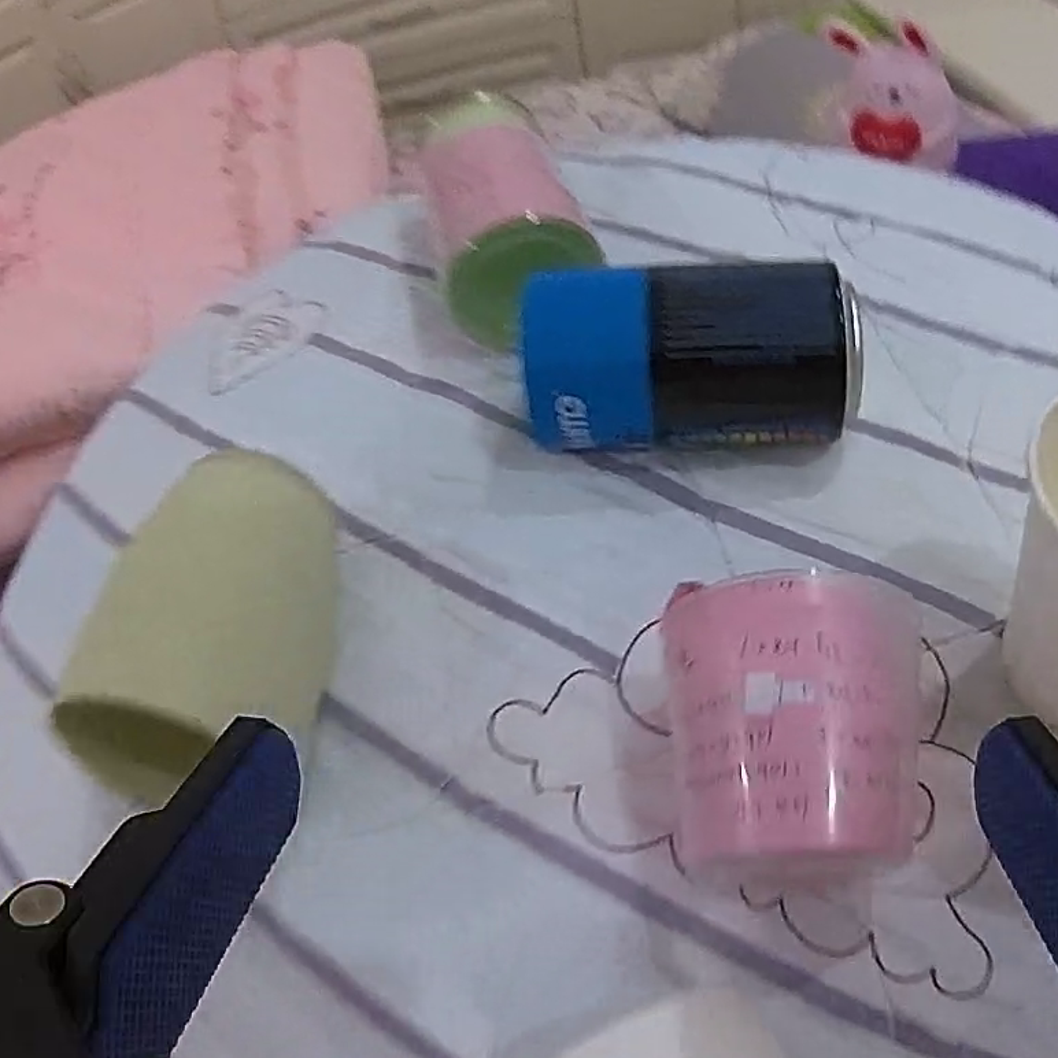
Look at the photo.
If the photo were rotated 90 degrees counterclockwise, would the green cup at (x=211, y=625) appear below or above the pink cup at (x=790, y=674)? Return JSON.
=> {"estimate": "below"}
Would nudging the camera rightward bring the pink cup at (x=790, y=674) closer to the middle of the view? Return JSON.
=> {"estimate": "yes"}
